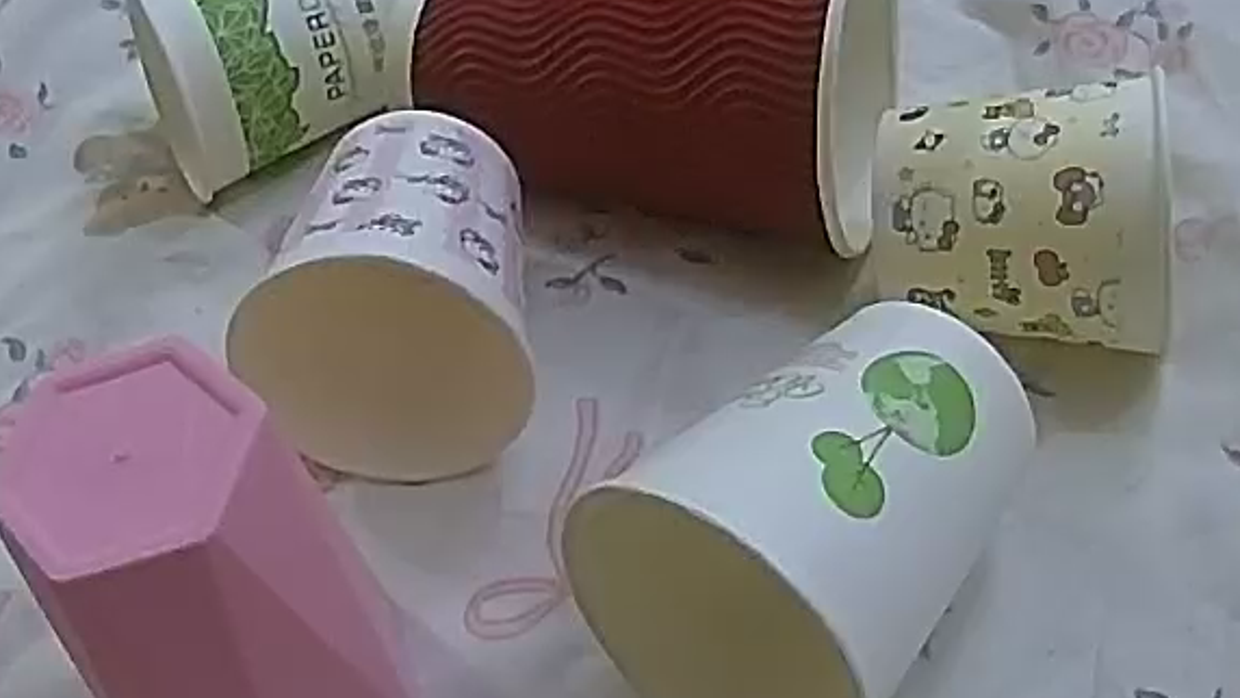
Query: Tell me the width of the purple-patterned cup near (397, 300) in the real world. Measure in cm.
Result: 6.4 cm
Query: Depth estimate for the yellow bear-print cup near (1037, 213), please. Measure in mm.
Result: 278 mm
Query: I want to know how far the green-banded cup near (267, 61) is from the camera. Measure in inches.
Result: 14.8 in
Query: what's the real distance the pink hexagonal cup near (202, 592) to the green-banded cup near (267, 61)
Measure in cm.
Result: 20.5 cm
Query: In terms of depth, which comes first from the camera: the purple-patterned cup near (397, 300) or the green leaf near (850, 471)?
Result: the green leaf
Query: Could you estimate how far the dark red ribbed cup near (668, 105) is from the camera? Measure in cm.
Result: 31.6 cm
